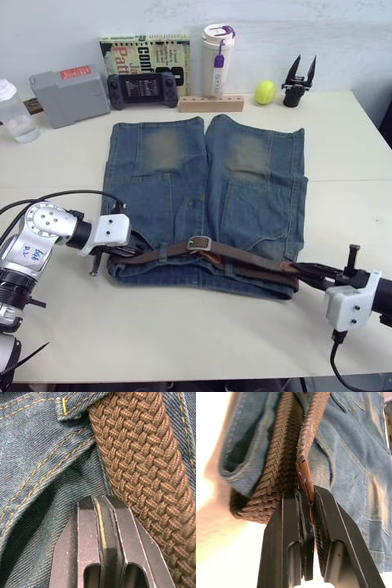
Prompt: Tell me the distance from the viewpoint to the belt located at (146,464). (Unit: inches) Round it. Answer in JSON.
Response: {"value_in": 3}

Prompt: Please compute the straight-line distance between the point at (194,518) and the belt located at (146,464). (Unit: inches) Round it. Answer in JSON.
Response: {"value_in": 1}

Prompt: Distance of the point at (113,503) from the lens in inches? Round it. Answer in JSON.
Response: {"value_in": 3}

Prompt: Determine the distance from the point at (113,503) to the point at (69,409). (Unit: inches) Round it. Answer in JSON.
Response: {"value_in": 2}

Prompt: Camera distance of the point at (194,518) in inches? Round it. Answer in JSON.
Response: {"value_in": 3}

Prompt: what depth is the point at (157,514) at
(Unit: inches) Round it. Answer in JSON.
Response: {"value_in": 3}

Prompt: I want to know how far the point at (105,402) is from the camera. (Unit: inches) Round it. Answer in JSON.
Response: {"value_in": 3}

